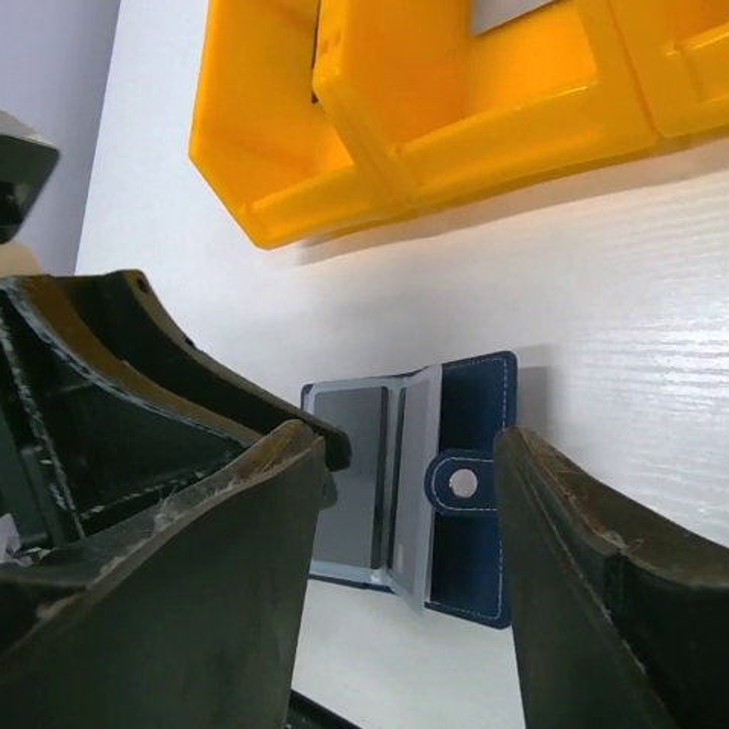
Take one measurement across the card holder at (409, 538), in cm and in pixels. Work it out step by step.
Actual span ≈ 9.7 cm
Opposite edges: (410, 374), (410, 603)
Apparent span = 603 - 374 = 229 px
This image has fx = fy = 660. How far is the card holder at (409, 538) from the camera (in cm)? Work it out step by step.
Depth = focal length · actual span / apparent span = 660 · 9.7 / 229 = 28.0 cm
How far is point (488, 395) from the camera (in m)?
0.257
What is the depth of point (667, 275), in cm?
23.6
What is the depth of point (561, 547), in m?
0.087
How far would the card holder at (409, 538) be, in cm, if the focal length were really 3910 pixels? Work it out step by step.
Depth = focal length · actual span / apparent span = 3910 · 9.7 / 229 = 165.6 cm
